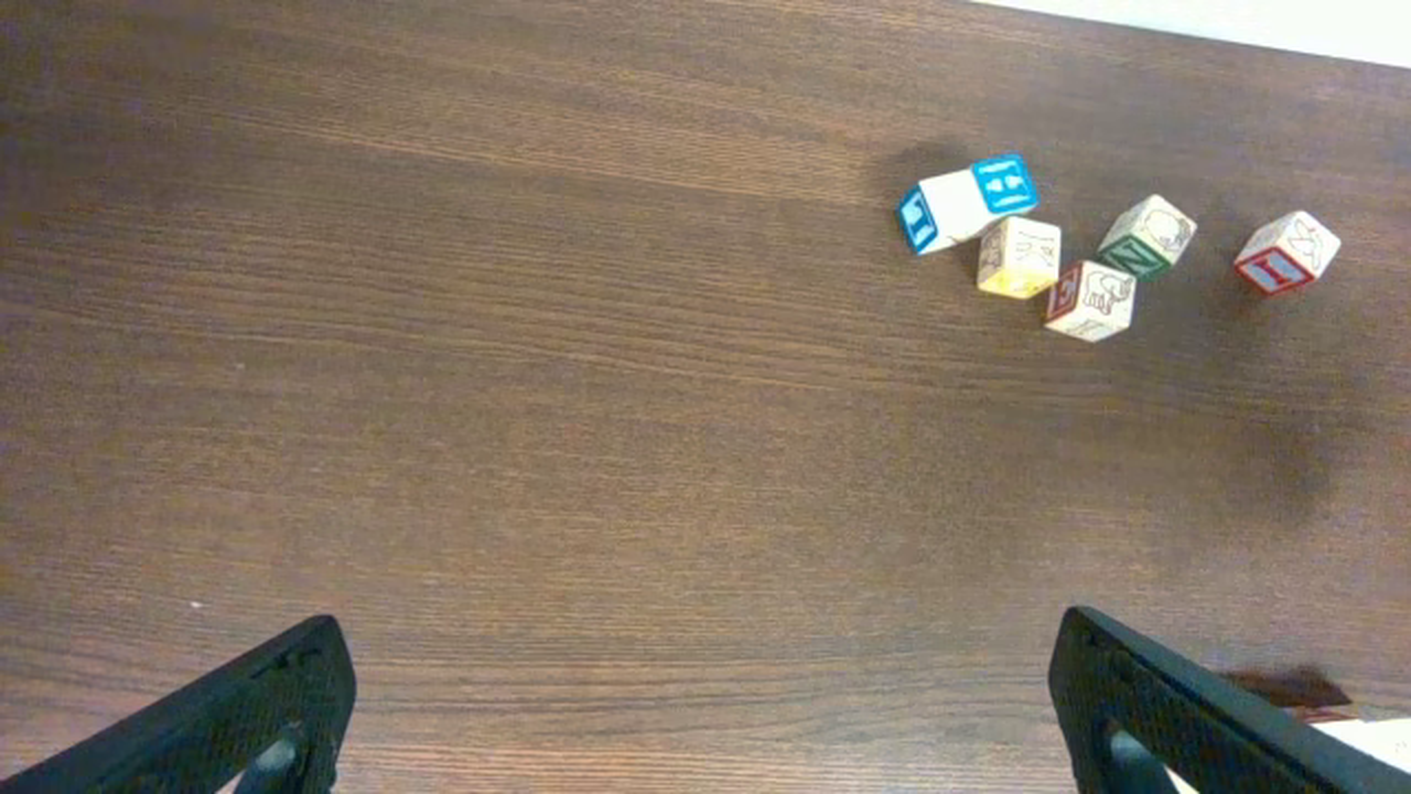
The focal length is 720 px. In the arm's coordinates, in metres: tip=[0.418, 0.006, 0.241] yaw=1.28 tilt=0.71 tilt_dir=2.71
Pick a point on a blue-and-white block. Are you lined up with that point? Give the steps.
Blue-and-white block: at (957, 201)
Where the gripper would land if it went straight down: (637, 597)
Offset right in the image ≈ 0.157 m
Offset up in the image ≈ 0.200 m
Image right, in the arm's axes = (cos(yaw), sin(yaw)) = (cos(1.28), sin(1.28)) = (0.287, 0.958)
Image up, in the arm's axes = (-sin(yaw), cos(yaw)) = (-0.958, 0.287)
Move = offset right · image right + offset up · image up = 0.157 · (0.287, 0.958) + 0.200 · (-0.958, 0.287) = (-0.147, 0.208) m
Target = tip + move = (0.418, 0.006) + (-0.147, 0.208) = (0.271, 0.214) m
Distance to move = √((-0.147)² + 0.208²) = 0.255 m
Lined up (within 0.02 m)? 0.255 ≥ 0.02, so no
